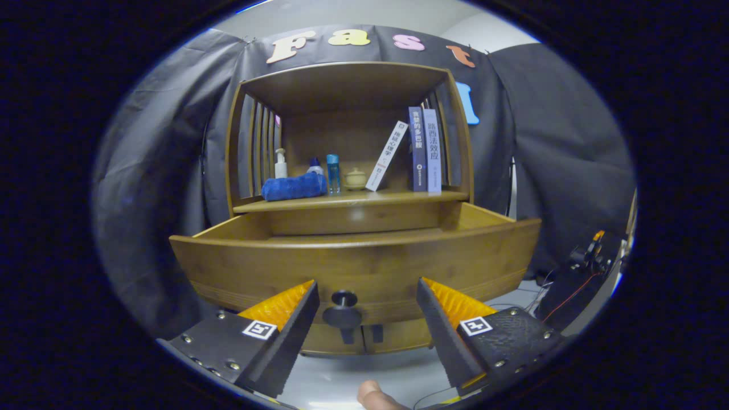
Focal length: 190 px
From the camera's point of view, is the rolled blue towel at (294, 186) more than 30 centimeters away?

yes

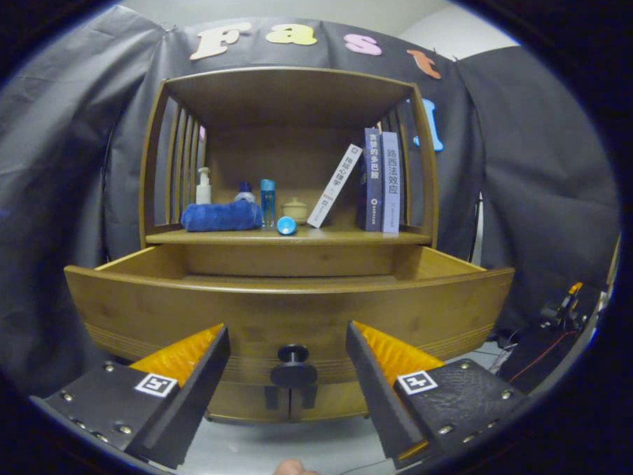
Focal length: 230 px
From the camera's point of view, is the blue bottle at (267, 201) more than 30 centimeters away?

yes

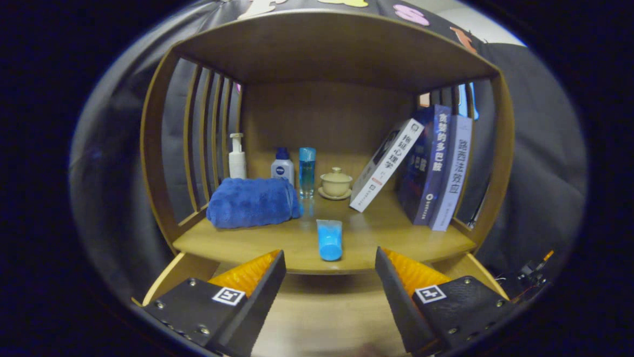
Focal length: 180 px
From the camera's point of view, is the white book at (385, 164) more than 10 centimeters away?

yes

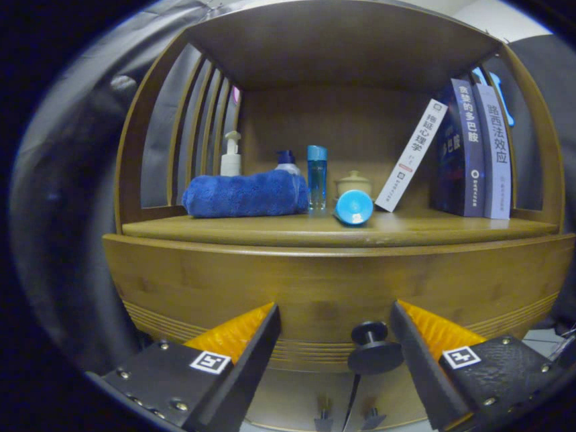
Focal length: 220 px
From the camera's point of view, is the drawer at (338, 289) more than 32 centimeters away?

no

